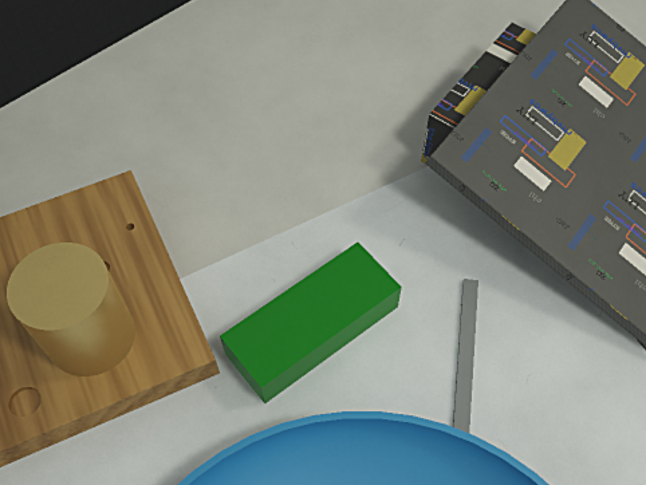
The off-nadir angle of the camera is 32 degrees.
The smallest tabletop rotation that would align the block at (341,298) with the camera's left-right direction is 38 degrees.
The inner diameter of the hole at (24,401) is 17 mm.
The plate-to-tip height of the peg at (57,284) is 57 mm.
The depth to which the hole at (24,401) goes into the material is 3 mm.
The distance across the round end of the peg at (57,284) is 48 mm.
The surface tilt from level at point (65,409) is 0 degrees.
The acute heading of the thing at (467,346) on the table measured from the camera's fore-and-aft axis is 9 degrees.
